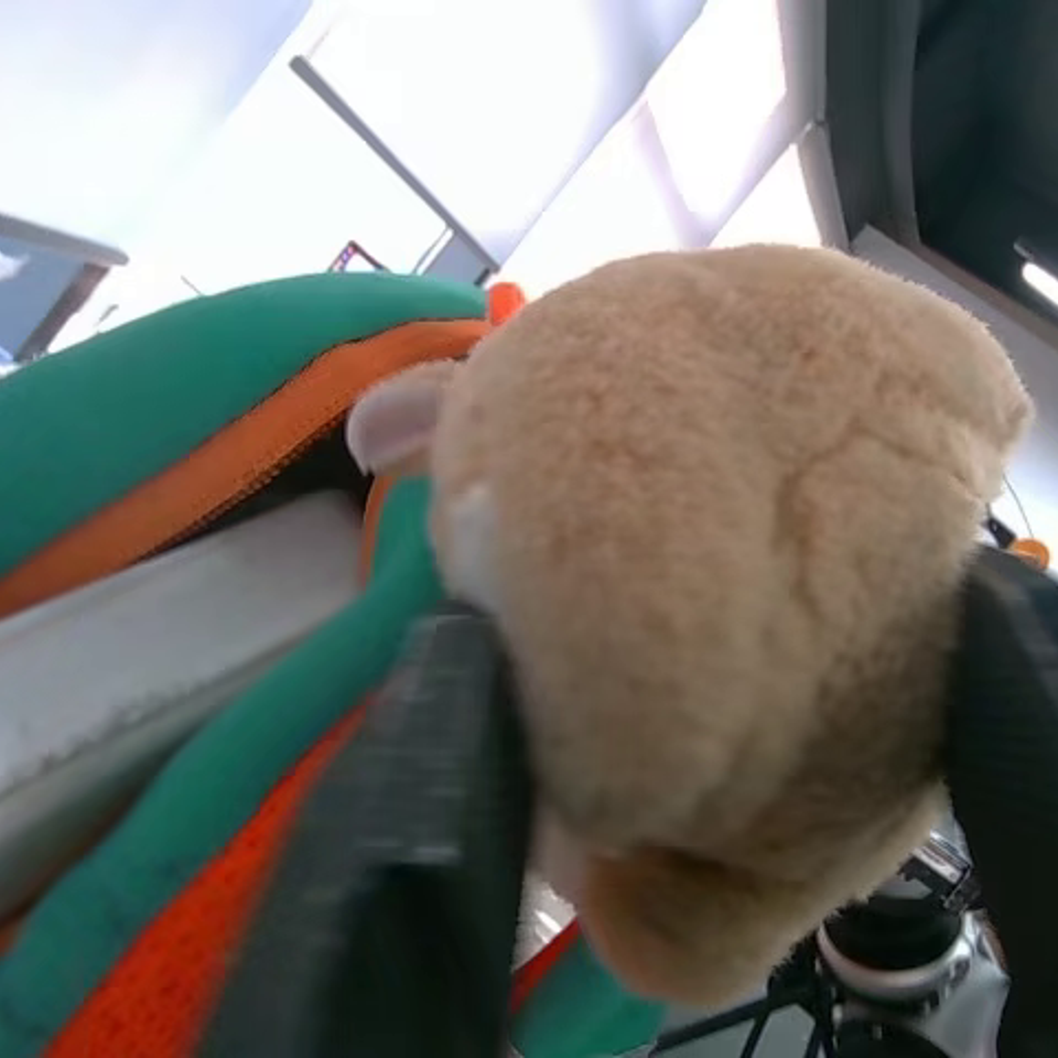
* **the bear at pixel (x=713, y=598) z distance from camera:** 7 centimetres
* **grip width for the bear at pixel (x=713, y=598):** 5 centimetres
